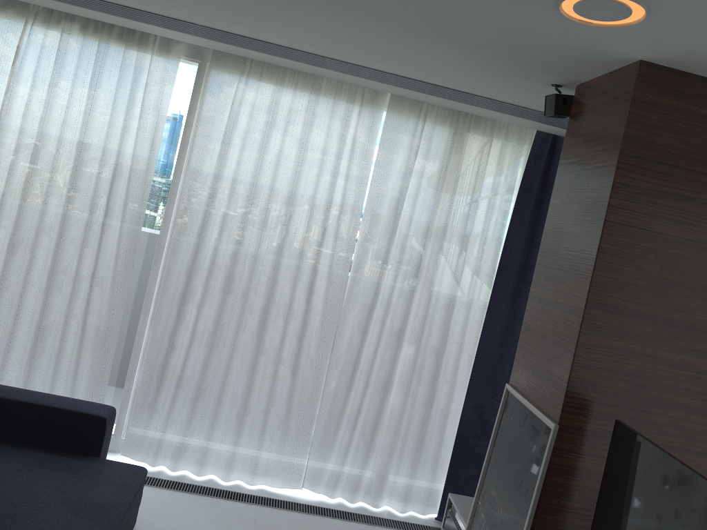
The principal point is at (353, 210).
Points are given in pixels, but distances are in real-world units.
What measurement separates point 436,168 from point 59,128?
232cm

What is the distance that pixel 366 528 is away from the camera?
3565mm

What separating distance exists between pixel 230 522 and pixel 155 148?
2.17 meters

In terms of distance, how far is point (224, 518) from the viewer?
3.33 m

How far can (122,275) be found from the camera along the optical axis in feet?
12.2

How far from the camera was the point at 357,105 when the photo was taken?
380 centimetres

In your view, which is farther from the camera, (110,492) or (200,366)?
(200,366)

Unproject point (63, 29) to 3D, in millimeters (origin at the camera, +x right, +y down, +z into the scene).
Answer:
(-1720, -1077, 3622)

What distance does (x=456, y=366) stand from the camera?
3866 millimetres

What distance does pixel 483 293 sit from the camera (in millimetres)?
3897

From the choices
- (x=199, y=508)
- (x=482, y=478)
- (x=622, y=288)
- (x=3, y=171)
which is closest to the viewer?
(x=622, y=288)

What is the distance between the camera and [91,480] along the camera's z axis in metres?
2.81

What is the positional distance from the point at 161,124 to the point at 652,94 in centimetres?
271

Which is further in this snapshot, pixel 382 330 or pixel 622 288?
pixel 382 330

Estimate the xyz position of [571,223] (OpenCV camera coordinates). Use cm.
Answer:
(87, 5, 244)

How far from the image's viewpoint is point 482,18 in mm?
2143

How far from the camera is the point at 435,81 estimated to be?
10.5ft

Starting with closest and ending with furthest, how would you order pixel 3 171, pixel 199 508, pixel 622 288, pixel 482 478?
pixel 622 288, pixel 482 478, pixel 199 508, pixel 3 171

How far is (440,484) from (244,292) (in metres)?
1.77

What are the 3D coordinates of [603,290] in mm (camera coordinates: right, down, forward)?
(901, 289, 2196)

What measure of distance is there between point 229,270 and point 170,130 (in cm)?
96

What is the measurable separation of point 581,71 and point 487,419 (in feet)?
7.67

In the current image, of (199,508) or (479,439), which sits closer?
(199,508)
